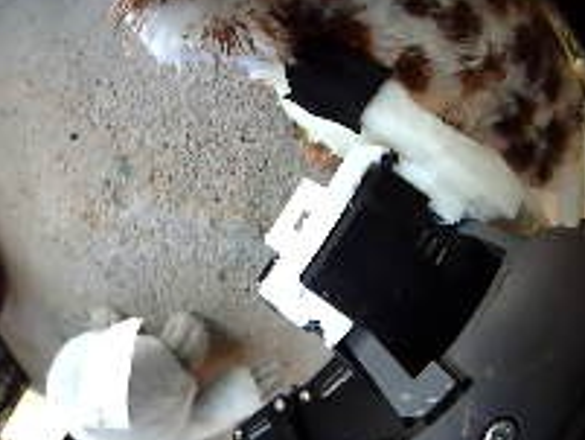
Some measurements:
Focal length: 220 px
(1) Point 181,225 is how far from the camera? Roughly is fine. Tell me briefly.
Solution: 3 inches, roughly.
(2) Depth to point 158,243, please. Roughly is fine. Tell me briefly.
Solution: 3 inches, roughly.
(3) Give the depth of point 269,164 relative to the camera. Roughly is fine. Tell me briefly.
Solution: Roughly 3 inches from the viewpoint.
